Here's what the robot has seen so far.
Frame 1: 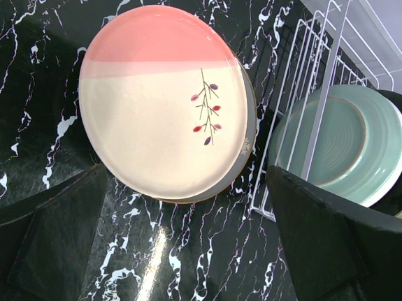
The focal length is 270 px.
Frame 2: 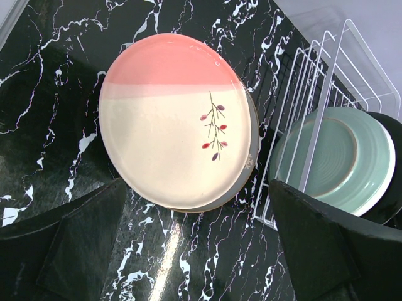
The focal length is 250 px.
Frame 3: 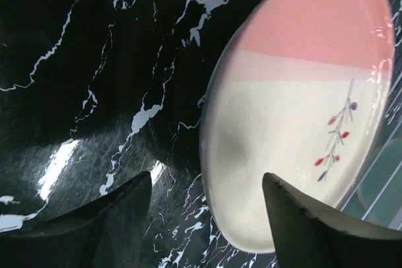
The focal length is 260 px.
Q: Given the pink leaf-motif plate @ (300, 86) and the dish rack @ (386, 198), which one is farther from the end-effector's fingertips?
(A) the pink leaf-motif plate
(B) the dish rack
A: (B) the dish rack
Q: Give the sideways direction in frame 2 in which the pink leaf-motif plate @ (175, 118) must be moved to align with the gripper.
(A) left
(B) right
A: (B) right
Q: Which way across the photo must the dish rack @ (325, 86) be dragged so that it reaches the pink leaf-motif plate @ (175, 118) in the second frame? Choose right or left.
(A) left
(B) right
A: (A) left
